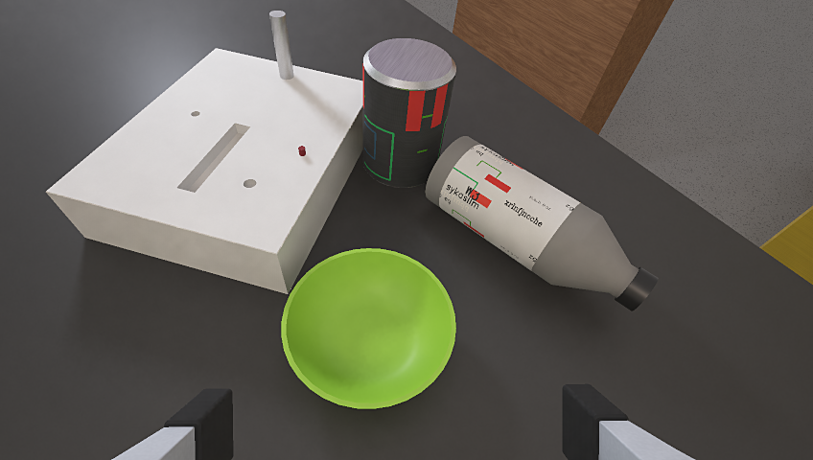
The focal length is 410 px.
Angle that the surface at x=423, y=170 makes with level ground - 90°
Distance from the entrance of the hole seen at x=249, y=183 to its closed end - 0.5 centimetres
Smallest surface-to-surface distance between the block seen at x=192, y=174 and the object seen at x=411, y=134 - 0.5 centimetres
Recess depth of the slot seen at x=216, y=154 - 1.0 centimetres
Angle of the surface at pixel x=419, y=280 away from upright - 29°
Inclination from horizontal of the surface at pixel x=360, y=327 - 0°
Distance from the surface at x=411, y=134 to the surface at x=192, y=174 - 17.1 centimetres
